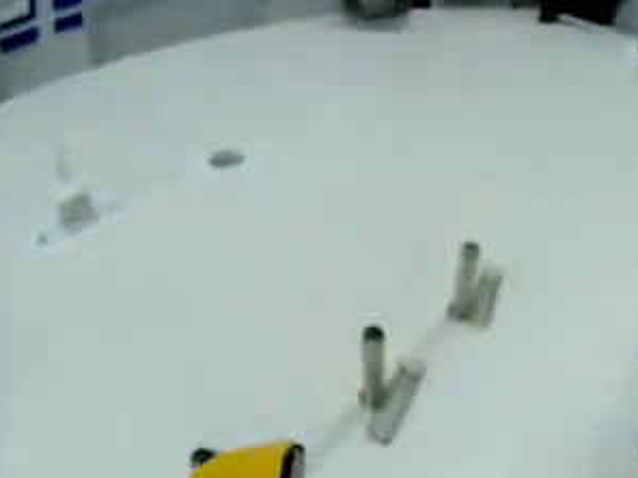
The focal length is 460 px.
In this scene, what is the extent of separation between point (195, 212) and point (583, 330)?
0.331m

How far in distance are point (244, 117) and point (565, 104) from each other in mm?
481

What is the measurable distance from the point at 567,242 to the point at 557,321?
0.099 metres

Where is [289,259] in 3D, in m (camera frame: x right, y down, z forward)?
(-0.022, 0.015, 0.348)

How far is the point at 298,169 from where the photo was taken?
455 millimetres

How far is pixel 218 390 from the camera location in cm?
25.9

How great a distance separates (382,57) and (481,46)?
269 mm

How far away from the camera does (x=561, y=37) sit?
3.481 feet

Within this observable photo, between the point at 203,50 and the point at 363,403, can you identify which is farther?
the point at 203,50

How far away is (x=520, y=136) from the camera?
0.515m

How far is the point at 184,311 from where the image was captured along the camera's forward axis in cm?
31.0

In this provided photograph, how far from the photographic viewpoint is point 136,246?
369 millimetres

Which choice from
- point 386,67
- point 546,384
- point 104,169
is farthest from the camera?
point 386,67

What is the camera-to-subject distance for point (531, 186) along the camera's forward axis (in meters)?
0.422

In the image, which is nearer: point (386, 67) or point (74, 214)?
point (74, 214)

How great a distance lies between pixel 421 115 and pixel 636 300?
0.362m

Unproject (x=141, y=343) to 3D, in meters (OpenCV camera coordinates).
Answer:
(-0.124, 0.067, 0.289)

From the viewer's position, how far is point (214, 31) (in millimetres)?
969

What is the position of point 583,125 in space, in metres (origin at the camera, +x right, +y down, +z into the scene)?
(0.364, -0.165, 0.553)

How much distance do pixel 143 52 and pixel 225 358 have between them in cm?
83.8

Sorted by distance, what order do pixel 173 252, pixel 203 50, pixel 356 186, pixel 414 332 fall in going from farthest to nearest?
pixel 203 50
pixel 356 186
pixel 173 252
pixel 414 332

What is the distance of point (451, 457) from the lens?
0.703ft

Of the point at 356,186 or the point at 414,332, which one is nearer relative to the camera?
the point at 414,332
